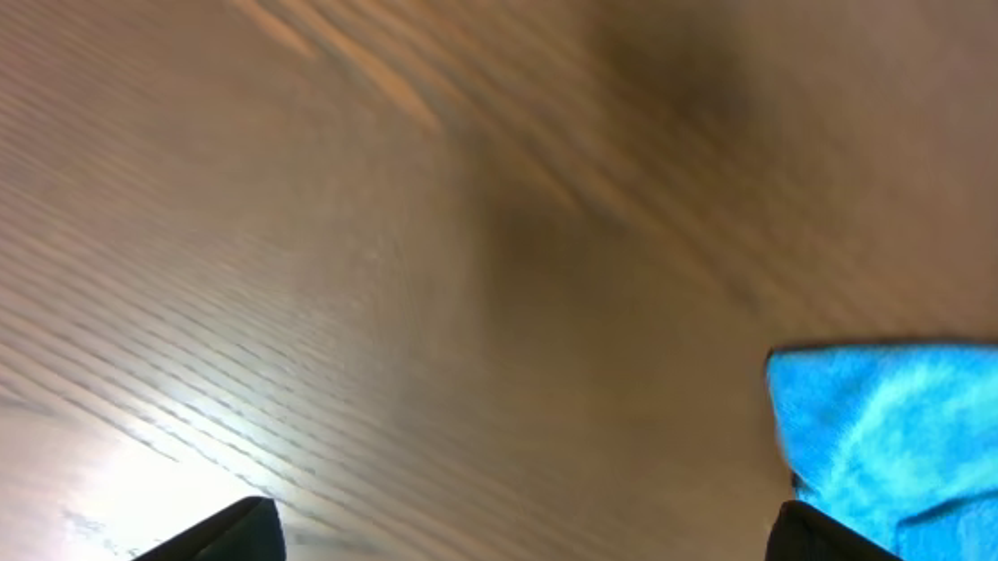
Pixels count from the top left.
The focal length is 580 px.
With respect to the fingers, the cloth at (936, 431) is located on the right.
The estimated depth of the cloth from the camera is 32 centimeters.
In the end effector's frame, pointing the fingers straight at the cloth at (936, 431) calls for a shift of 23 centimeters right and 12 centimeters down.
